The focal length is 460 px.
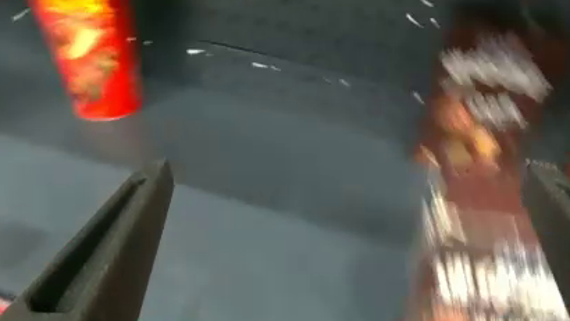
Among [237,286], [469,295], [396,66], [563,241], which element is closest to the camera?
[563,241]

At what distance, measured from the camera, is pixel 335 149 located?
43.8cm

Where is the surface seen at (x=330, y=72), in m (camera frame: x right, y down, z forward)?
(0.048, -0.090, 0.474)

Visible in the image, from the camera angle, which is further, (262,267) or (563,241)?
(262,267)

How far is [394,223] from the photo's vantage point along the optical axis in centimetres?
37.2

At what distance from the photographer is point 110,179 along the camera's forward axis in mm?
407

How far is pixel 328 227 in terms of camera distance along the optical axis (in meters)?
0.368

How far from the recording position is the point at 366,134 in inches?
17.75

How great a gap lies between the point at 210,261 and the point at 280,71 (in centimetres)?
23.2

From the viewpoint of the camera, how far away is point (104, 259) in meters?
0.087

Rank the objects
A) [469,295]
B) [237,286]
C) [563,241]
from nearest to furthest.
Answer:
[563,241]
[469,295]
[237,286]

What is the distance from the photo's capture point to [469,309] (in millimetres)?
213

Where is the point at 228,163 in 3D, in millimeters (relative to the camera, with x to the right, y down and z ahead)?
(-51, 3, 423)

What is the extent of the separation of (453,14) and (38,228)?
39.2cm

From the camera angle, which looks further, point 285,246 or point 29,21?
point 29,21

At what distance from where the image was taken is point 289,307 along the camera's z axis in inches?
12.36

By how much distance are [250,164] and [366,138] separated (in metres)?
0.117

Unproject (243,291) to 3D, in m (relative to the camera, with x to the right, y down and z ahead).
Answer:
(-0.029, 0.094, 0.325)

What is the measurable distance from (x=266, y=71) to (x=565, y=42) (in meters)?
0.288

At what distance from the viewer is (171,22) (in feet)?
1.618

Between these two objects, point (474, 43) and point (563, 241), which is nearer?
point (563, 241)

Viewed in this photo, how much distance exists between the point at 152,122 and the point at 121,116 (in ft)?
0.109

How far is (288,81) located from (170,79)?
5.04 inches
